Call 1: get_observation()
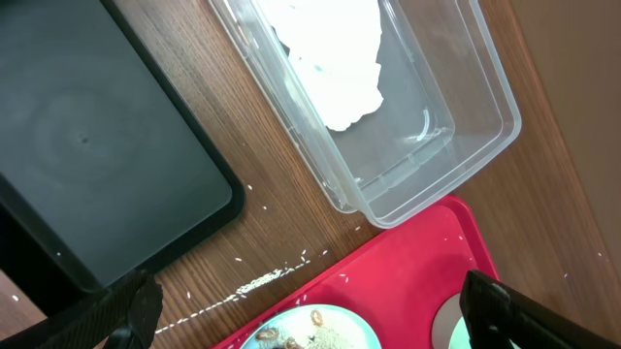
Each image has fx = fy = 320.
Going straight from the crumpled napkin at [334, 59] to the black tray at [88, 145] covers 247 mm.
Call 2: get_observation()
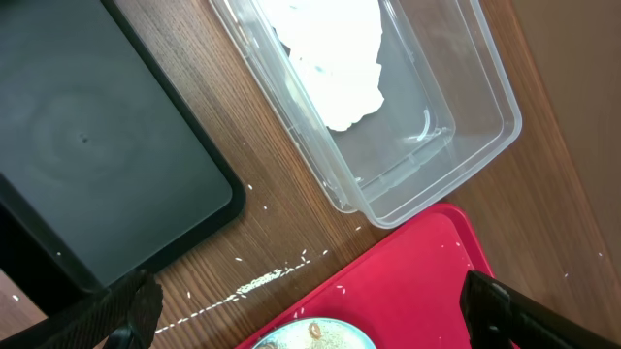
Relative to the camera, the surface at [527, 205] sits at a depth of 449 mm.
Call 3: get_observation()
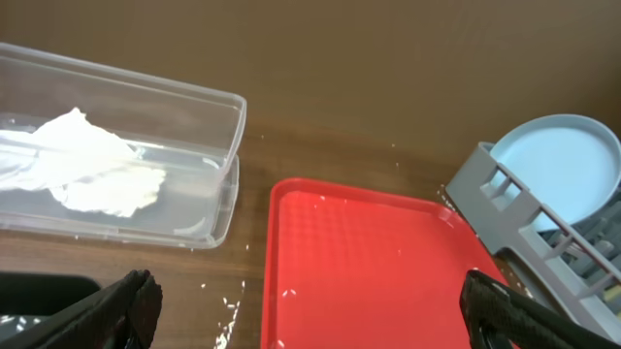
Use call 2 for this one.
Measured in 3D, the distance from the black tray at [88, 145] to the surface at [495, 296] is 329 mm.
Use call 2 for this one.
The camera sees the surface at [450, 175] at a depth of 293 mm.
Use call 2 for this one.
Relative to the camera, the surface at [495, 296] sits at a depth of 78 mm.
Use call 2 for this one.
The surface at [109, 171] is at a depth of 291 mm.
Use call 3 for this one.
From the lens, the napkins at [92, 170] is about 338 mm away.
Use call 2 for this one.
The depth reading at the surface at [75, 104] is 281 mm.
